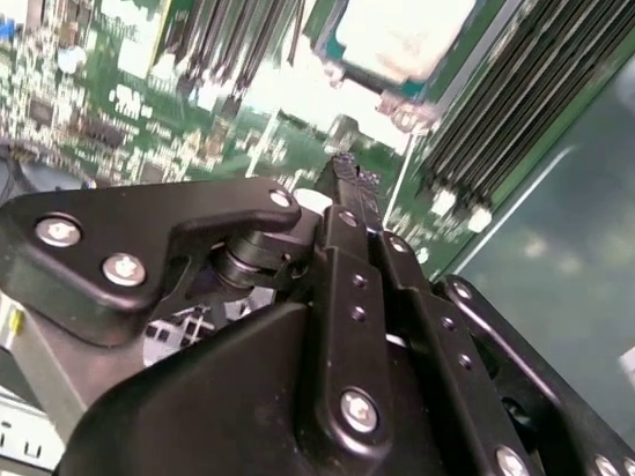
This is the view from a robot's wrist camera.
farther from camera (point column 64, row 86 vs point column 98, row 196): Point column 64, row 86
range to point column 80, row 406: 6cm
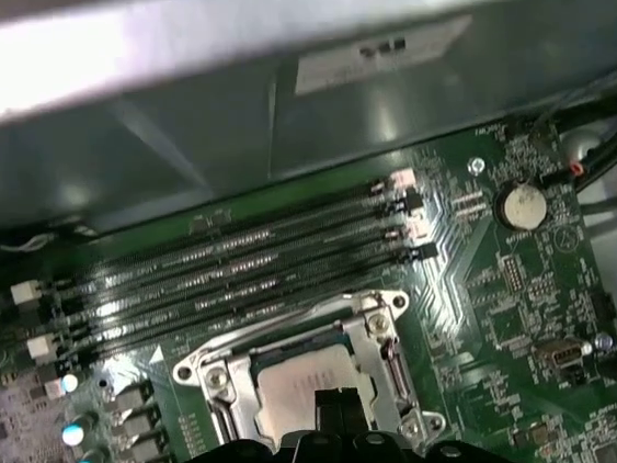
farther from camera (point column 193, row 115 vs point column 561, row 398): Point column 561, row 398
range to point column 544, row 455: 19cm
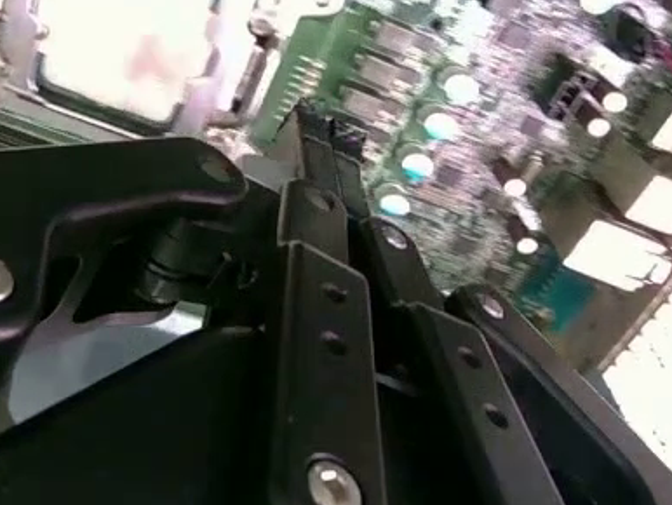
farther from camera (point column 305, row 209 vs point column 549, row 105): Point column 549, row 105
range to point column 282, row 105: 20cm
